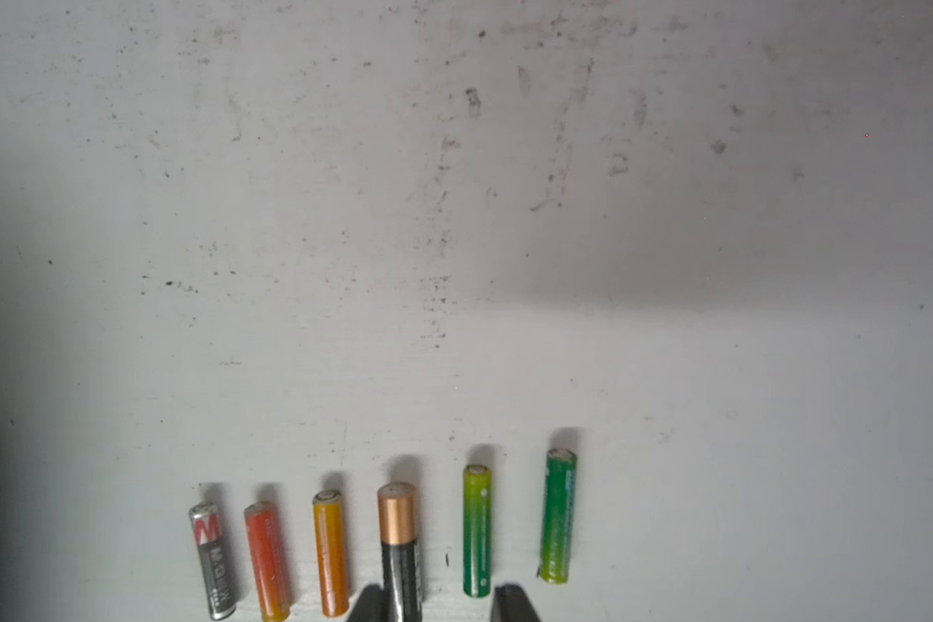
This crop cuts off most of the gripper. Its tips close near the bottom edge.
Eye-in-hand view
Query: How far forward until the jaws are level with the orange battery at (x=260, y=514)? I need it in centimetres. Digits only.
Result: 6.7
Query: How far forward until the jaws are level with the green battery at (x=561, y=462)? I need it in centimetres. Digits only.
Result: 6.3
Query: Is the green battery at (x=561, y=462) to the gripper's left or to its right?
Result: right
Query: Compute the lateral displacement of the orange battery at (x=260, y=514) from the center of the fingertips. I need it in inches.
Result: left by 2.5
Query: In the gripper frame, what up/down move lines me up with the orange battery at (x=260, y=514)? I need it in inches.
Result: down by 1.7
